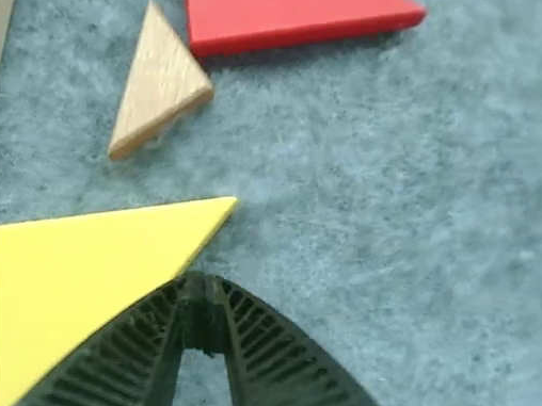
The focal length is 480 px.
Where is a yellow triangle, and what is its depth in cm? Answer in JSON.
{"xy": [66, 274], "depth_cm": 13.0}
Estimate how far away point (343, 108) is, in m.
0.144
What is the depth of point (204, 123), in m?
0.145
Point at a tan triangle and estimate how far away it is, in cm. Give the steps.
Pixel: (168, 84)
Endpoints: (128, 79), (206, 100)
Span in the image = sqrt((206 - 128)^2 + (100 - 79)^2) = 81 px
Real span: about 2.3 cm
Depth = focal length * real span / span in the image = 480 * 2.3 / 81 = 13.6 cm
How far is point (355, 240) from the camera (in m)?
0.138
